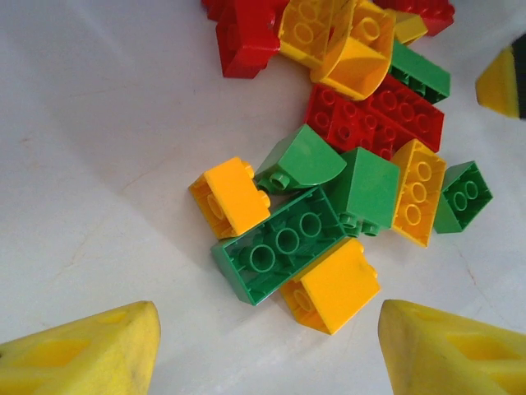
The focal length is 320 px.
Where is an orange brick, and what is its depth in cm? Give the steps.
Position in the image: (333, 285)
Edges: (296, 319), (369, 264)
Size in the image = √((369 - 296)² + (319 - 264)²) = 91 px
Real size ≈ 4.9 cm
Distance from the camera = focal length · real size / size in the image = 320 · 4.9 / 91 = 17.2 cm
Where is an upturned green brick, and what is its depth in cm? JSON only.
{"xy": [279, 243], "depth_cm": 16.5}
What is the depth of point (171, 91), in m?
0.171
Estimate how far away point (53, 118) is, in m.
0.146
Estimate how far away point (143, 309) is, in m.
0.085
